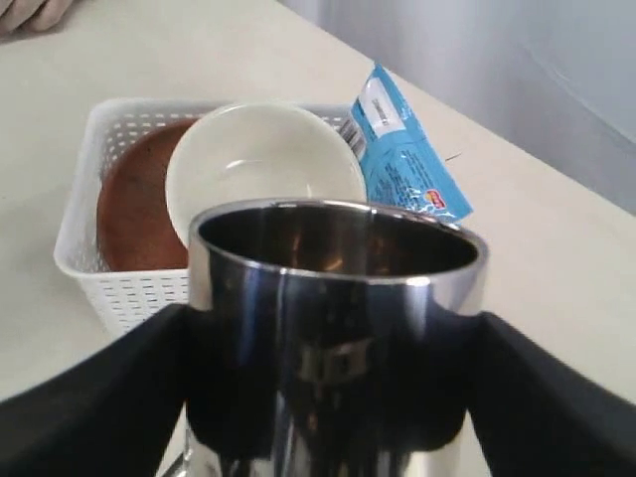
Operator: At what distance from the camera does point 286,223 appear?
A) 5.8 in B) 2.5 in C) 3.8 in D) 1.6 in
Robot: A)
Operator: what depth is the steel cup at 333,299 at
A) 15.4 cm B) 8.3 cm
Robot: B)
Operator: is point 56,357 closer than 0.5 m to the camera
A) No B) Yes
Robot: B)
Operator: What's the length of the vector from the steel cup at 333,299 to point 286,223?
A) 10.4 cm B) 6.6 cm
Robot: B)
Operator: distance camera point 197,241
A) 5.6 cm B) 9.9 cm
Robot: B)
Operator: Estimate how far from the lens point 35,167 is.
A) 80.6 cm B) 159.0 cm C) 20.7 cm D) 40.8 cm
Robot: D)
